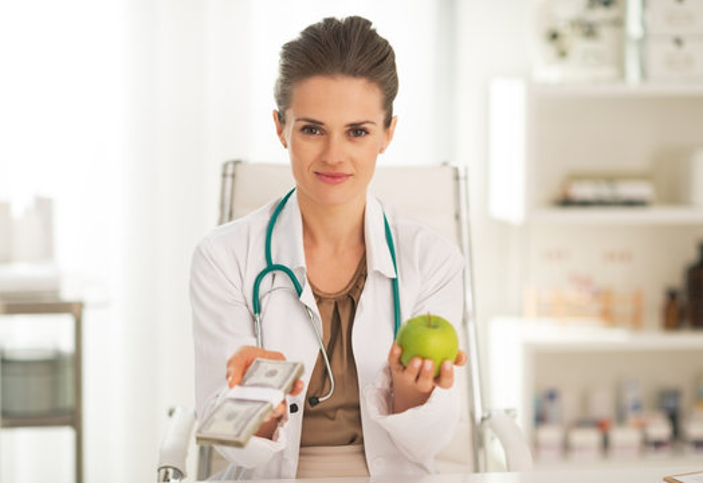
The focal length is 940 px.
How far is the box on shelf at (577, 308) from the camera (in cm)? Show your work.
Opposite edges: (525, 303), (644, 309)
Physical span ≈ 35.9 cm
Apparent span = √((644 - 525)² + (309 - 303)²) = 119 px
Distance = focal length × physical span / apparent span = 940 × 35.9 / 119 = 283.6 cm
